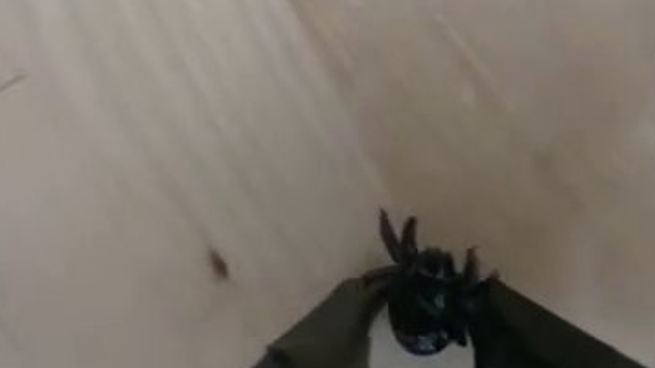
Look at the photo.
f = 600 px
Prompt: Please tell me the depth of the tiny black spider trinket near [425, 293] as seen from the camera. (in cm)
Response: 9.6 centimetres

Prompt: what depth is point [582, 219] at
(in cm)
Response: 9.2 centimetres

Prompt: Point [258, 223] is how far from the camera? (in cm)
Response: 9.8 centimetres

Prompt: Find the depth of point [210, 253]. (in cm)
Response: 10.1 centimetres

Prompt: How much distance separates the camera from point [394, 19]? (in cm)
Response: 9.0 centimetres

Prompt: For this image, determine the depth of point [635, 162]. (in cm)
Response: 9.0 centimetres

Prompt: What distance separates point [341, 96] from the camera? (in cm)
Response: 9.4 centimetres

